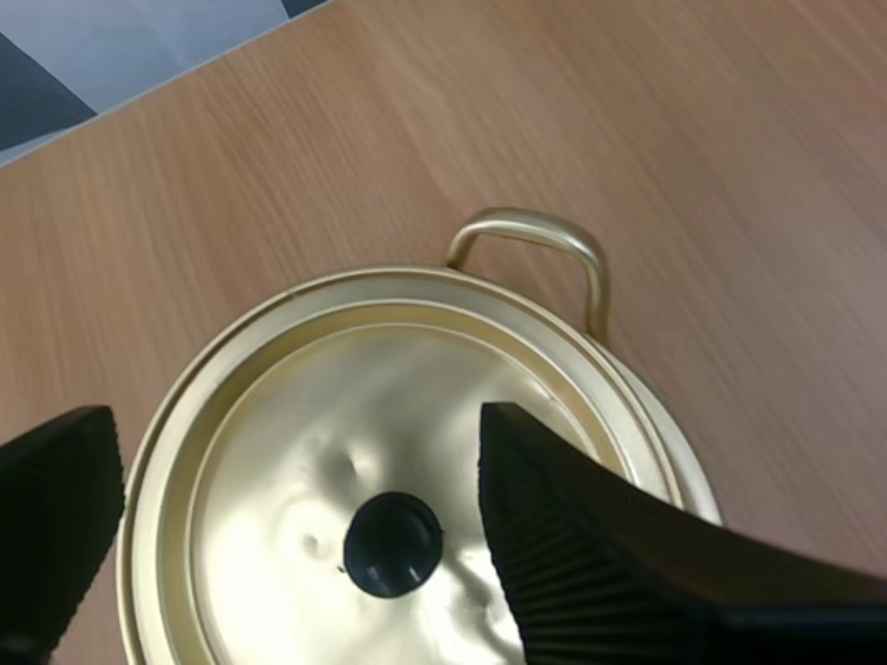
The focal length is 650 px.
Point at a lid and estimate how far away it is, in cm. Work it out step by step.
Pixel: (307, 451)
Opposite edges: (116, 588), (645, 384)
Apparent size = √((645 - 116)² + (588 - 384)²) = 567 px
Physical size ≈ 18.2 cm
Distance = focal length · physical size / apparent size = 650 · 18.2 / 567 = 20.9 cm
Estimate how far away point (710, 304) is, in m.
0.268
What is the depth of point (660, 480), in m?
0.192
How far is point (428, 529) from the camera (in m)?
0.196
